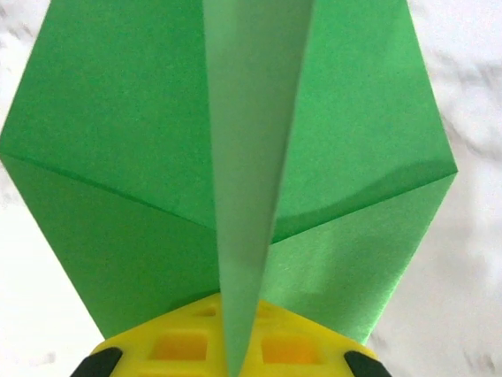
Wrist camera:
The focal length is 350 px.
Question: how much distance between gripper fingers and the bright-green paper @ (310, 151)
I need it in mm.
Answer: 48

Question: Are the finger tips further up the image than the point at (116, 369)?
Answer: yes

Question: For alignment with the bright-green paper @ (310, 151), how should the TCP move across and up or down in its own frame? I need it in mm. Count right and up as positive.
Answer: (19, 42)

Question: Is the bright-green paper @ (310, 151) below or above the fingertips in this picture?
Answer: above

